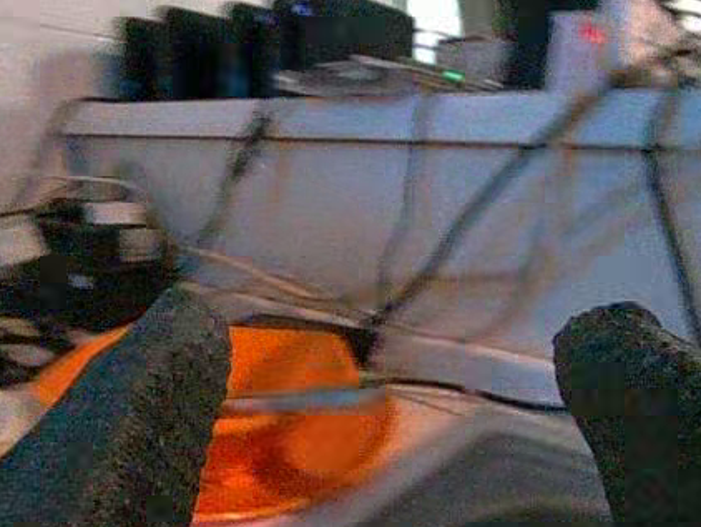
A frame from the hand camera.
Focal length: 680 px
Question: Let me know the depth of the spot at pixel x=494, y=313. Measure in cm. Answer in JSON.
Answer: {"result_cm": 49.2}

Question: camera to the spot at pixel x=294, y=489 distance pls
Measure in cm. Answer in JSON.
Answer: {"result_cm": 35.4}

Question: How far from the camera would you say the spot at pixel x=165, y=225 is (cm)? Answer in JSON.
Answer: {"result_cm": 72.9}

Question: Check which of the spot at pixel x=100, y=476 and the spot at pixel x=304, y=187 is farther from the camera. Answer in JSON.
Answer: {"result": "spot at pixel x=304, y=187"}

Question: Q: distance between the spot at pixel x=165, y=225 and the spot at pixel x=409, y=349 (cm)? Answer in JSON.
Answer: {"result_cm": 33.6}

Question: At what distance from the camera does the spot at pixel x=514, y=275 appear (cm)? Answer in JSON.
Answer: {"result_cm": 47.3}

